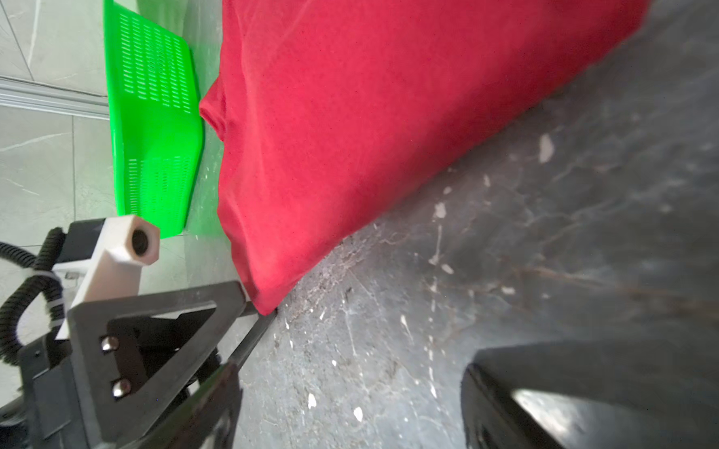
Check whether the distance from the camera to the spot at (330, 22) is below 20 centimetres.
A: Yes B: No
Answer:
A
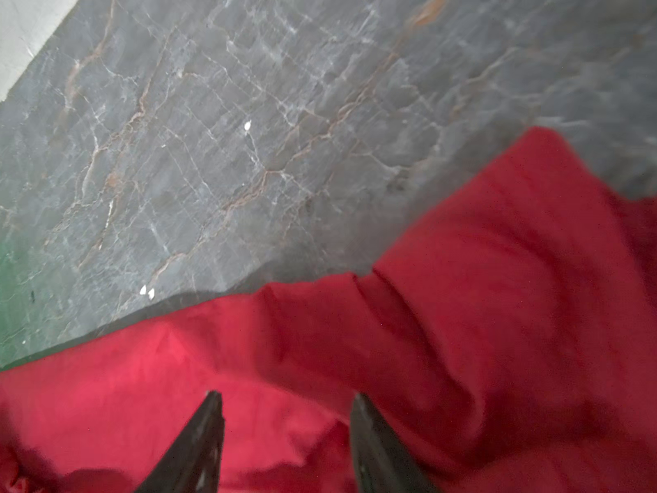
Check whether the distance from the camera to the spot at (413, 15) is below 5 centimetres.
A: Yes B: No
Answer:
B
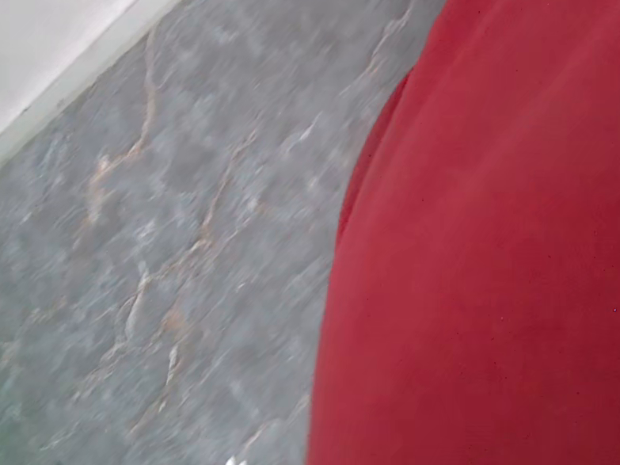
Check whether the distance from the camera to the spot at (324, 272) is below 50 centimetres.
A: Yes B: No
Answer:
A
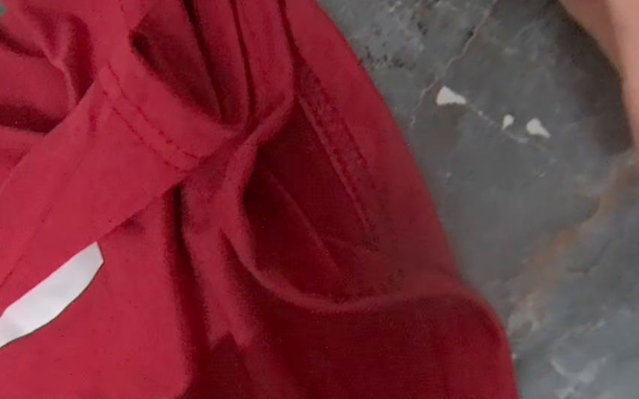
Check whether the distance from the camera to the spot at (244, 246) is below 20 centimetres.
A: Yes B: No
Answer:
A
